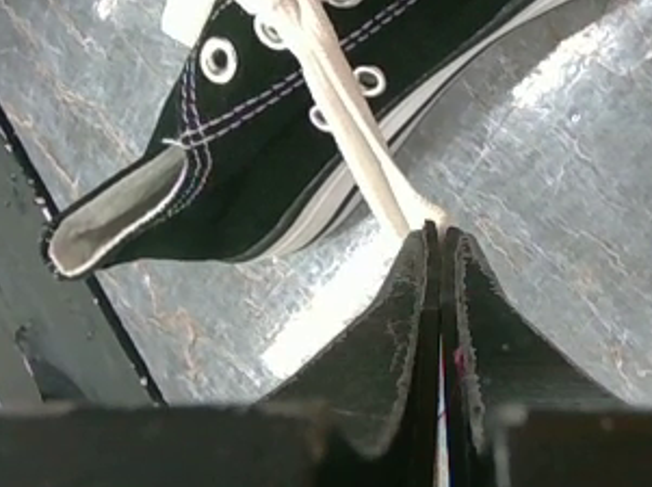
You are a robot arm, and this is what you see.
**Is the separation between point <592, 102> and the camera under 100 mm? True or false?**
false

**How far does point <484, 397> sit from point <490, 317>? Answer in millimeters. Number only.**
24

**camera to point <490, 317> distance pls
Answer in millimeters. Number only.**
103

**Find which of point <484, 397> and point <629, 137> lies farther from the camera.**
point <629, 137>

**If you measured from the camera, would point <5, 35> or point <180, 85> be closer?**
point <180, 85>

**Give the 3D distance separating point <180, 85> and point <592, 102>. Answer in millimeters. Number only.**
99

